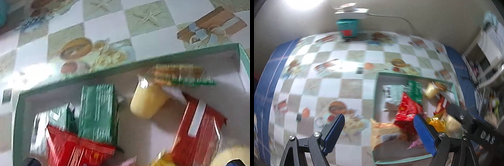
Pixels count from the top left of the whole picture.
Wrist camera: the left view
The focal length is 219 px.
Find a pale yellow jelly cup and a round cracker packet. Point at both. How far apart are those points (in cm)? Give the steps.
Pale yellow jelly cup: pixel (148, 100), depth ≈ 22.0 cm
Round cracker packet: pixel (175, 73), depth ≈ 20.4 cm
Difference in the image plane ≈ 3.6 cm
Depth difference = 22.0 − 20.4 = 1.6 cm
Distance = √(difference in the image plane² + depth difference²) = √(3.6² + 1.6²) = 3.9 cm
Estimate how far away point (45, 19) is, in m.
0.358
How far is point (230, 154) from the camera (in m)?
0.165
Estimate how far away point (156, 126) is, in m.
0.239
